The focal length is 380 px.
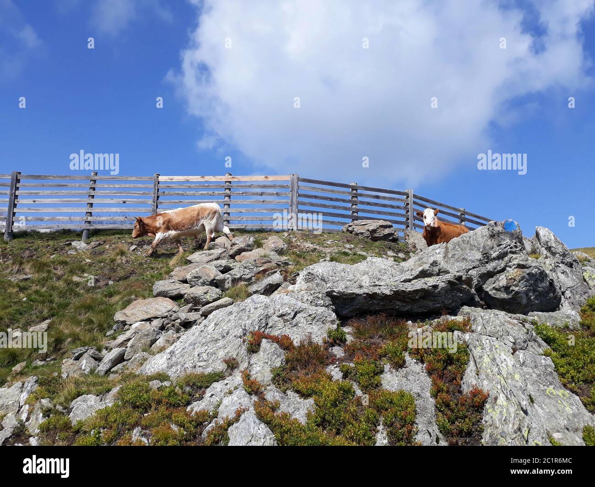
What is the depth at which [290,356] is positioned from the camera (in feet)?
29.3

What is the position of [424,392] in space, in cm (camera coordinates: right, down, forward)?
(258, 304, 775)

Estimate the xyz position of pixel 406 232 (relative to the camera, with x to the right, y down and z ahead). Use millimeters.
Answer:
(6552, -662, 22891)

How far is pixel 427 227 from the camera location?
16.2 m

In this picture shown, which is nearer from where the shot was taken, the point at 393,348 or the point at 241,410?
the point at 241,410

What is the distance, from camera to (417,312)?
10.2 m

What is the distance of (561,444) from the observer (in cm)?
662

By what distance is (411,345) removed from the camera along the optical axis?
8.84 metres

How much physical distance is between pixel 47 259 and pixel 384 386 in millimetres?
17457

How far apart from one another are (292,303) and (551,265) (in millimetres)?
8379

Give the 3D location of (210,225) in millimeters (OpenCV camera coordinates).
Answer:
(-4332, -892, 18969)

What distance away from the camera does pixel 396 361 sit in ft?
27.7

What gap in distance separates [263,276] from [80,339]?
6221 mm

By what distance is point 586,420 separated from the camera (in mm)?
7230

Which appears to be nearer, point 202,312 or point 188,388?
point 188,388

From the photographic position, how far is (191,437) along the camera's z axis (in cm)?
706

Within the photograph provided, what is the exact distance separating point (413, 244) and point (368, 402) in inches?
571

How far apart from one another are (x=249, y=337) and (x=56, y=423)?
4.37 meters

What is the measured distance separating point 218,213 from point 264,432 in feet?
45.5

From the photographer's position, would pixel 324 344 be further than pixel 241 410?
Yes

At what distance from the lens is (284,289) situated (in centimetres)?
1244

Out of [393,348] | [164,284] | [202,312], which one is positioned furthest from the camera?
[164,284]

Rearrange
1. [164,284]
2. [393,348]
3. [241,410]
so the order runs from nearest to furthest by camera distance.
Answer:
[241,410]
[393,348]
[164,284]
